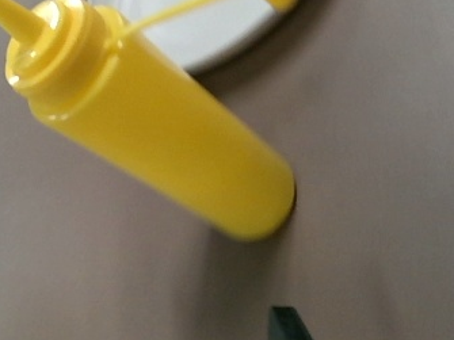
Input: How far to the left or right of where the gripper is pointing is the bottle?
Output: 1.0 centimeters left
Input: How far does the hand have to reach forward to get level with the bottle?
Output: 2.2 centimeters
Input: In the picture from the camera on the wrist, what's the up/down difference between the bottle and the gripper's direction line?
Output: 7.5 centimeters up
